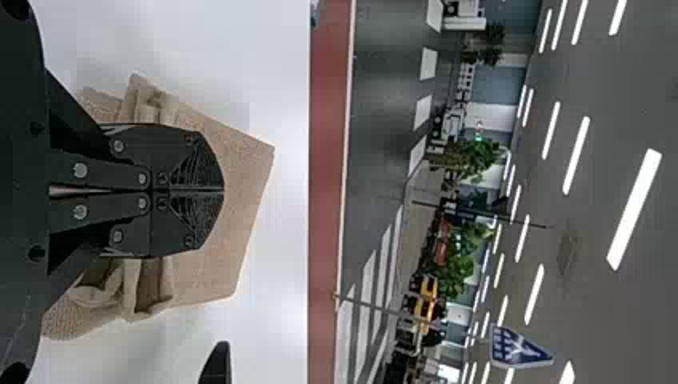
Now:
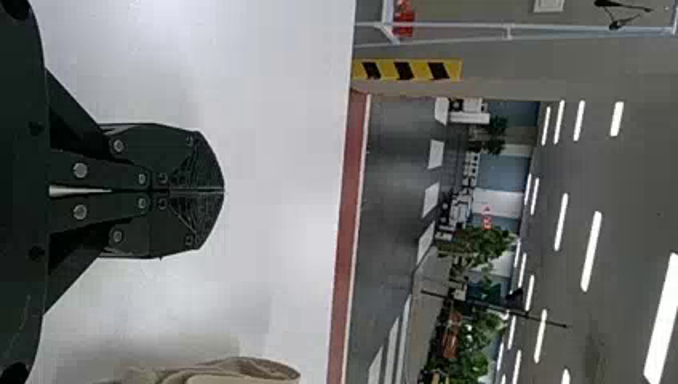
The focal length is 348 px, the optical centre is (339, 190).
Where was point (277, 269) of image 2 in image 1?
[251, 84]
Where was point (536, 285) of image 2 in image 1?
[522, 193]
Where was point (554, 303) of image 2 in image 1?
[536, 208]
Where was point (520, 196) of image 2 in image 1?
[513, 108]
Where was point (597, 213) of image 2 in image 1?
[585, 118]
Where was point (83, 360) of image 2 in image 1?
[97, 89]
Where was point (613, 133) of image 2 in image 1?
[612, 32]
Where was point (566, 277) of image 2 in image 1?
[550, 182]
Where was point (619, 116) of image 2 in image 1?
[621, 12]
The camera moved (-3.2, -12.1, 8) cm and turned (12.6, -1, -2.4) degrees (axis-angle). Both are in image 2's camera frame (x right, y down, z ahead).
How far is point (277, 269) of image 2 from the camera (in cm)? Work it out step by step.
In image 1: (251, 84)
Lens distortion: small
With the camera's turn undone = (251, 84) rotated by (-12.6, 1, 2.4) degrees = (264, 161)
Parallax in y = 161 - 269 = -108 px
Pixels from centre = 161 - 190 = -29 px
Depth = (focal length * move down - pixels from centre * move ahead) / parallax = (348 * (-12.1) - (-29) * 8) / (-108) = (-4210.8 - (-232)) / (-108) = -3978.8 / (-108) = 36.8 cm
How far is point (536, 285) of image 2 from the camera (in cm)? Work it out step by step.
In image 1: (522, 193)
Lens distortion: small
With the camera's turn undone = (522, 193) rotated by (-12.6, 1, 2.4) degrees = (533, 280)
Parallax in y = 280 - 285 = -5 px, too small to triangulate
Estimated depth ≈ 897.6 cm
